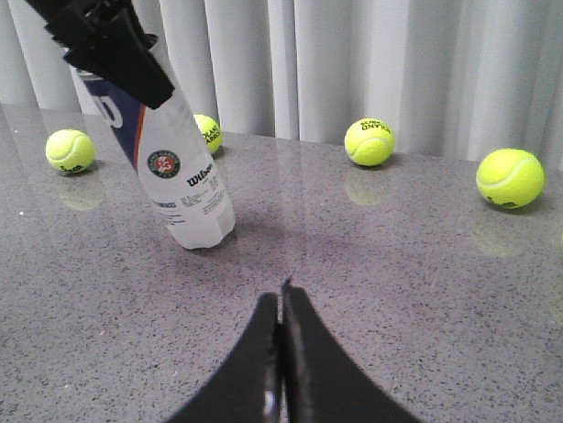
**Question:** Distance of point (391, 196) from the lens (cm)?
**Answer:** 57.0 centimetres

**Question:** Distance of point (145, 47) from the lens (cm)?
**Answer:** 34.5 centimetres

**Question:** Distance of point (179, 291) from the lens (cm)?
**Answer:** 42.4 centimetres

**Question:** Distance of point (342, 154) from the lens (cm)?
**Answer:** 70.5 centimetres

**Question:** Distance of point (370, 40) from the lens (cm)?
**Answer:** 65.1 centimetres

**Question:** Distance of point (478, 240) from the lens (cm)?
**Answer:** 47.3 centimetres

